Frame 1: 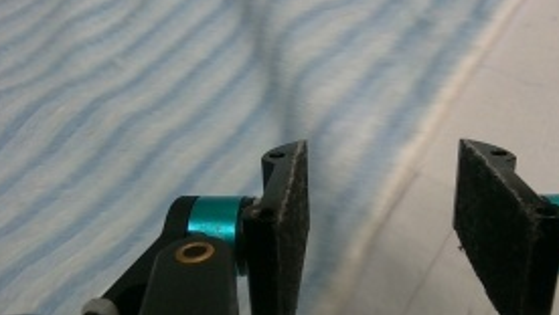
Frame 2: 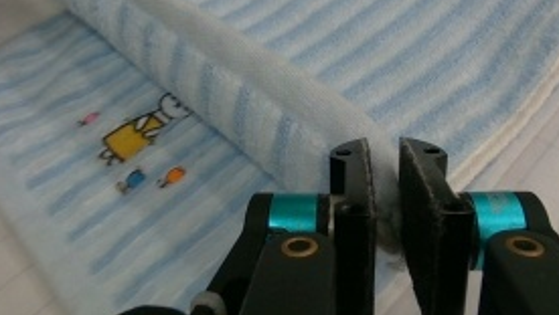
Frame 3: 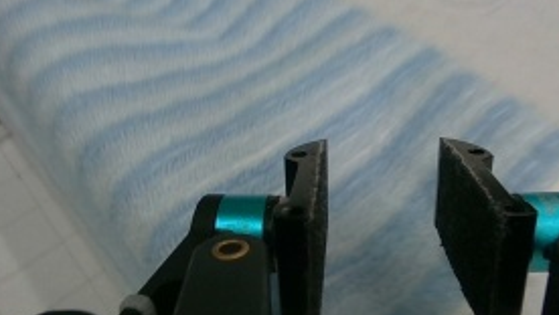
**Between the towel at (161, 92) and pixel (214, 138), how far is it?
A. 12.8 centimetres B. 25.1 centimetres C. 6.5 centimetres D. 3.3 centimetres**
D

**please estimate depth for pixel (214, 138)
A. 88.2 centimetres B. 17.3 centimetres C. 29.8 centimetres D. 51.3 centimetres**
B

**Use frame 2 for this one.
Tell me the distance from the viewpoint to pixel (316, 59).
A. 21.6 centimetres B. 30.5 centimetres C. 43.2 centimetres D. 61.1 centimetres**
A

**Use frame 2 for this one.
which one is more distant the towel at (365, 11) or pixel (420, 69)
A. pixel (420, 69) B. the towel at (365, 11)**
B

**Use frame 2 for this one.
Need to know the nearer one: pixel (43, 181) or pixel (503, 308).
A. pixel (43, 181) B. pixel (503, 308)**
B

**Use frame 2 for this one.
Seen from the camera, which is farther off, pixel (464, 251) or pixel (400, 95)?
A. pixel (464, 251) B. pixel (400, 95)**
B

